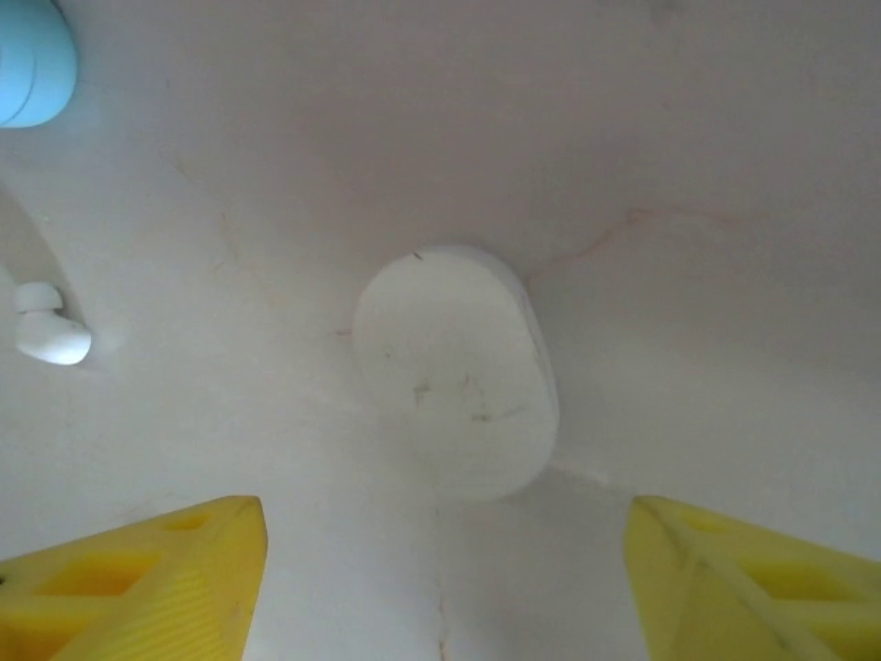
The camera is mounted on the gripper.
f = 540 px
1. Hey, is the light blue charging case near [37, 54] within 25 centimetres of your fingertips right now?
yes
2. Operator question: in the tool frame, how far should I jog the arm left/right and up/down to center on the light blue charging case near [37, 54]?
left by 10.2 centimetres and up by 7.4 centimetres
